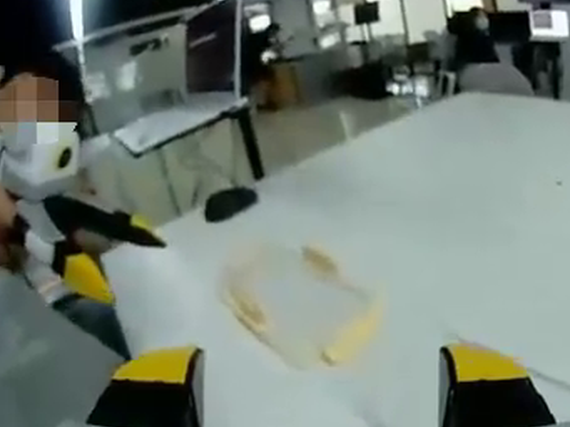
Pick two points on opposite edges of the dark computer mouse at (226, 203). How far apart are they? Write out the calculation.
Actual span ≈ 9.7 cm
Endpoints: (204, 211), (257, 194)
Apparent span = sqrt((257 - 204)^2 + (211 - 194)^2) = 56 px
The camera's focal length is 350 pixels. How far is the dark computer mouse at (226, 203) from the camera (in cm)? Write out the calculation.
Distance from the camera = focal length * actual span / apparent span = 350 * 9.7 / 56 = 60.6 cm
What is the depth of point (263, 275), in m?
0.414
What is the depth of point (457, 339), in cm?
27.4
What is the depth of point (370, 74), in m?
5.167
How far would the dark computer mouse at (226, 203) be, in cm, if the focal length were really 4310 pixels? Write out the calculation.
Distance from the camera = focal length * actual span / apparent span = 4310 * 9.7 / 56 = 746.6 cm
